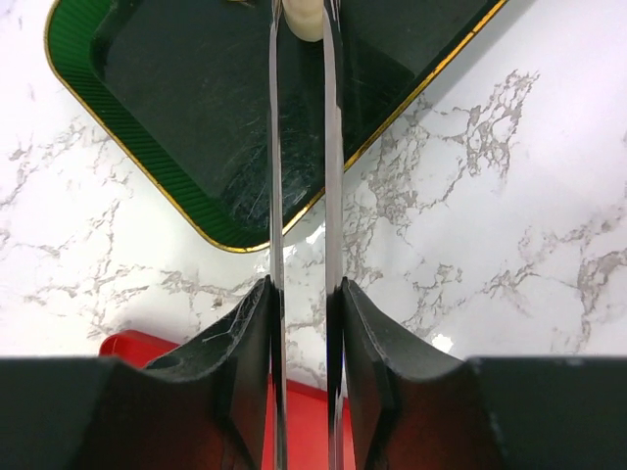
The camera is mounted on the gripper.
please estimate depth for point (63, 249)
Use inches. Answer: Point (63, 249) sits about 9.3 in away.
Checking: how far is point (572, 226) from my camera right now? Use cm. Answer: Around 17.1 cm.
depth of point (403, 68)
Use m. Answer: 0.186 m, roughly.
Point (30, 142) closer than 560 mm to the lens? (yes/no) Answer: Yes.
